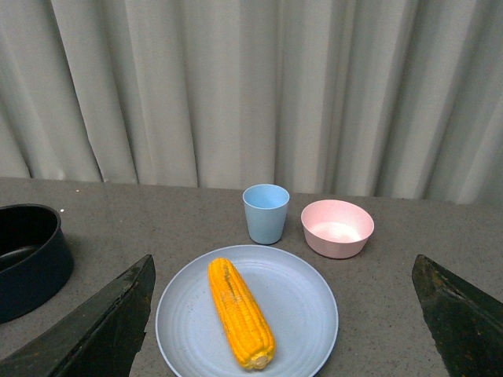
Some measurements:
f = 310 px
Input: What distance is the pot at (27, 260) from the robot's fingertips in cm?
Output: 42.0 cm
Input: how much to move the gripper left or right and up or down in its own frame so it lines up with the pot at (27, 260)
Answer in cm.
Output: 29.4 cm to the left; 20.3 cm down
